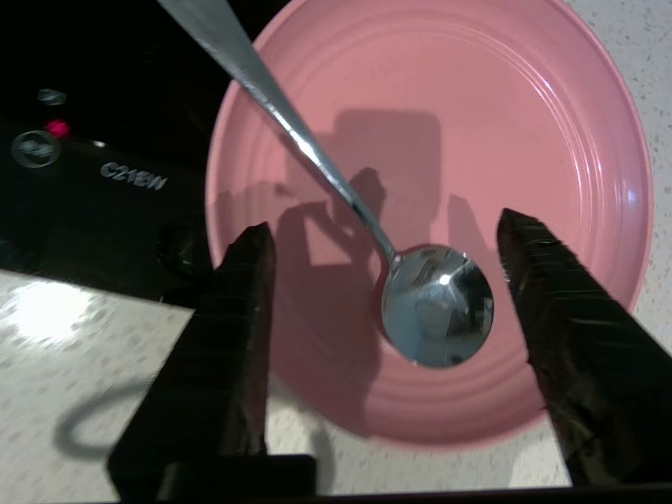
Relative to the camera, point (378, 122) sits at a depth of 19.8 cm.
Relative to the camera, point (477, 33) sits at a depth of 20.0 cm.
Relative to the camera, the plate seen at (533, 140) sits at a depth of 21.4 cm.
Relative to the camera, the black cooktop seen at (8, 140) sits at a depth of 16.0 cm.
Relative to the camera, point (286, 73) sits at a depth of 17.9 cm.
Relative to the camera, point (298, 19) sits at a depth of 17.2 cm.
